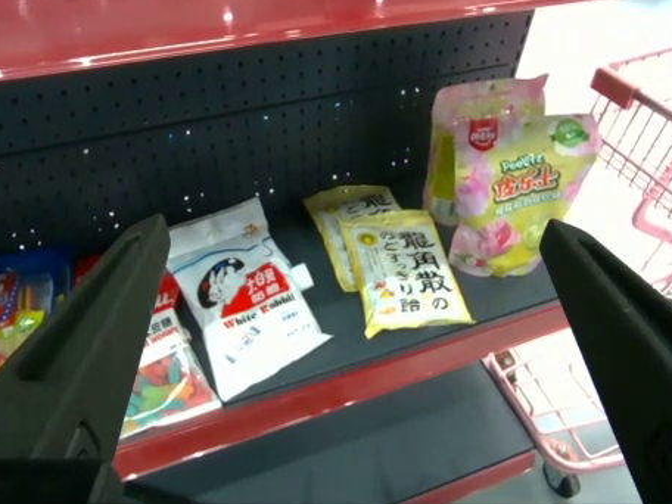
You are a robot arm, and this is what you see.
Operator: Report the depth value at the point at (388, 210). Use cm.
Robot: Roughly 70.1 cm.
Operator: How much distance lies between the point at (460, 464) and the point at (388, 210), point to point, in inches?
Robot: Best guess: 19.5 in.
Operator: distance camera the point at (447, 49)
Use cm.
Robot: Maybe 66.4 cm.
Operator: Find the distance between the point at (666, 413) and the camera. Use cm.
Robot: Close to 8.2 cm.
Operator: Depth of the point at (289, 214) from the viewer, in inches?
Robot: 28.1 in or so.
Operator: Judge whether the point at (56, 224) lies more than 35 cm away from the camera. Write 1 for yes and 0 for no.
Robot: 1
